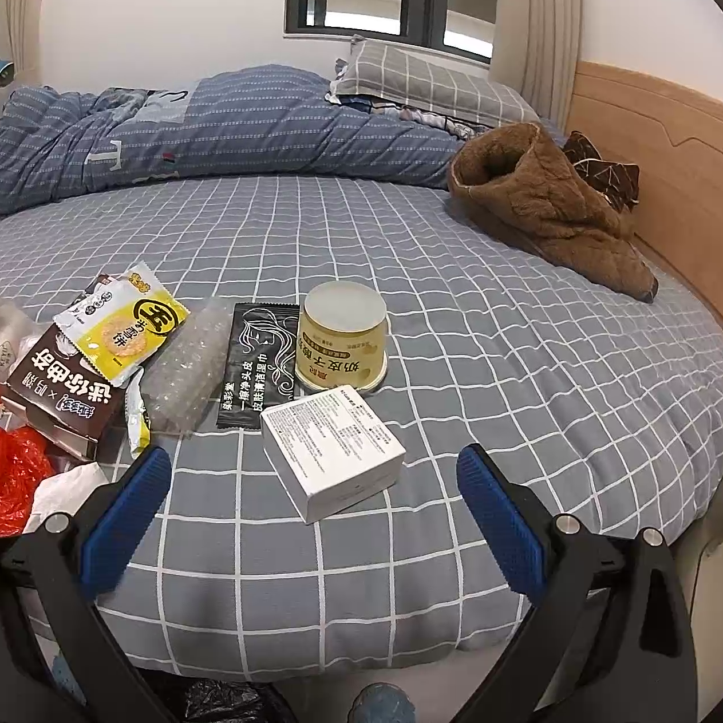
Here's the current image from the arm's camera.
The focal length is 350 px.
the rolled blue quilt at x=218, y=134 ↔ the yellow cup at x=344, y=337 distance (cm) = 74.6
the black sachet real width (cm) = 5.9
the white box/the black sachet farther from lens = black sachet
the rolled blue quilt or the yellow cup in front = yellow cup
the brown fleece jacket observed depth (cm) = 49.3
